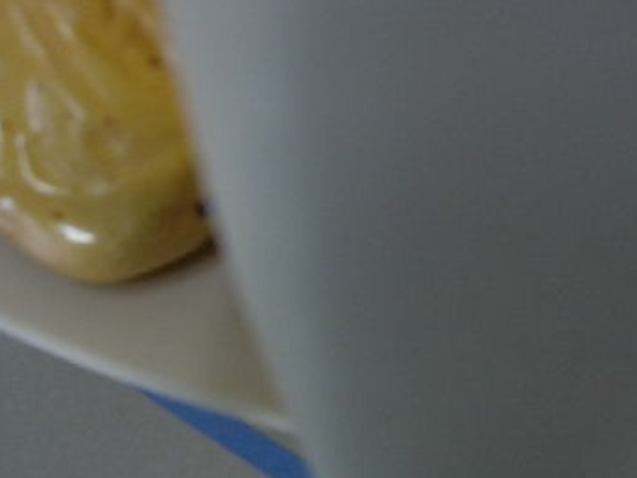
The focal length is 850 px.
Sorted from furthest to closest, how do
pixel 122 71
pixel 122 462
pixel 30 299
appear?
pixel 122 462, pixel 30 299, pixel 122 71

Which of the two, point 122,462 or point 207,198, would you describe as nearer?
point 207,198

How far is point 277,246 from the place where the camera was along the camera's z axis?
5.36 inches

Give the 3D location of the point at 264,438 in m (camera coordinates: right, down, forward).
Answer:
(-0.011, 0.042, 0.182)

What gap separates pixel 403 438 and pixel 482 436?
1.3 centimetres

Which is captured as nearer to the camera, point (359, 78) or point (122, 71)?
point (122, 71)

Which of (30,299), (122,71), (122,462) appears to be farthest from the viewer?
(122,462)

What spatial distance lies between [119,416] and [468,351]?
0.12 m

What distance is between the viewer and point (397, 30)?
11.8 cm

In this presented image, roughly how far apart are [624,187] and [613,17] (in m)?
0.02

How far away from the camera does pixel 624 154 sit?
0.358 ft

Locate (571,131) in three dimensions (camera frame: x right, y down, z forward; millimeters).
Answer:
(33, -14, 111)

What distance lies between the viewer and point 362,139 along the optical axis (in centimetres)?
12.4

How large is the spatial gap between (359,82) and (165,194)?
0.112ft

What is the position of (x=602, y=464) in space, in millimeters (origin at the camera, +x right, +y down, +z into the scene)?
(42, 33, 124)

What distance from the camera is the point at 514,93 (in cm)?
11.3

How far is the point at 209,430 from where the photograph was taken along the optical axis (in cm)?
19.3

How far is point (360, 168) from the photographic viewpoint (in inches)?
4.96

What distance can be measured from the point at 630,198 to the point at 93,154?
0.07 metres

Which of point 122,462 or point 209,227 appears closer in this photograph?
point 209,227

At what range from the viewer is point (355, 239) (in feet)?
0.43

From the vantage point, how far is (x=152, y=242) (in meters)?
0.11
